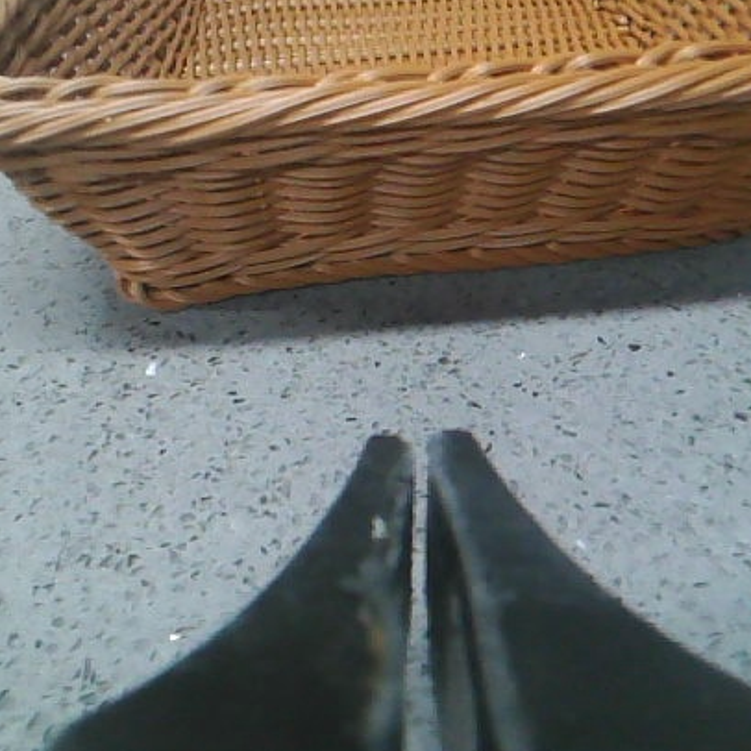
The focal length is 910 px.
Question: What distance lies between the brown basket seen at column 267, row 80 and the tips of the gripper, in millimetres?
Answer: 102

